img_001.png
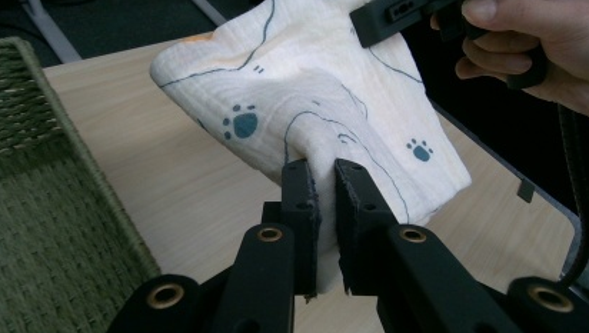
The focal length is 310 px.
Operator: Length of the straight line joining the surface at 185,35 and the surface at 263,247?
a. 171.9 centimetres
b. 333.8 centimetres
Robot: a.
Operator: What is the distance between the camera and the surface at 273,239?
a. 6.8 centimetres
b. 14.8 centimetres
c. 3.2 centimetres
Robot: a.
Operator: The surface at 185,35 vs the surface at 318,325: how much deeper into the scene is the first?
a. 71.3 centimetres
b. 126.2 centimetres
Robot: b.
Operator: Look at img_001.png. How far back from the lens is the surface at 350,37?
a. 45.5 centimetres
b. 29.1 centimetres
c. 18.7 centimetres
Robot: c.
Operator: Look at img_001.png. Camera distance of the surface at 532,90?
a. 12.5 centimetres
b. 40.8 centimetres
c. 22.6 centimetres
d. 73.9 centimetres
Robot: c.
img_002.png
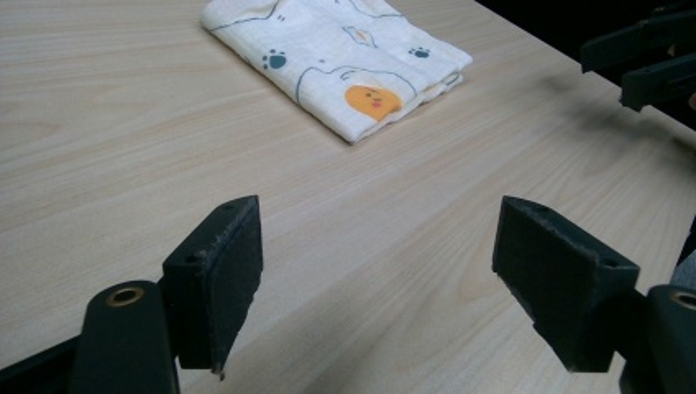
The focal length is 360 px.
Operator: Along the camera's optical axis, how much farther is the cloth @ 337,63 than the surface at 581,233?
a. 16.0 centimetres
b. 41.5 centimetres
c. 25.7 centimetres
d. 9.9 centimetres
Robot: a.
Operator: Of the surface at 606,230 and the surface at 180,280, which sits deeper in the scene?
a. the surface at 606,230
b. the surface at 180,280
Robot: a.
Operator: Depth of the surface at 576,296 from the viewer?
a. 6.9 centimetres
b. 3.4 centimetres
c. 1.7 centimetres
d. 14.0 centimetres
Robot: a.
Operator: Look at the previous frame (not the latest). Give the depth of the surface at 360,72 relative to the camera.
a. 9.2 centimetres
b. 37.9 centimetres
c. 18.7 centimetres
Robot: c.
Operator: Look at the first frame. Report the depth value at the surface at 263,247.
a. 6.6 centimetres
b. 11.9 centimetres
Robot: a.
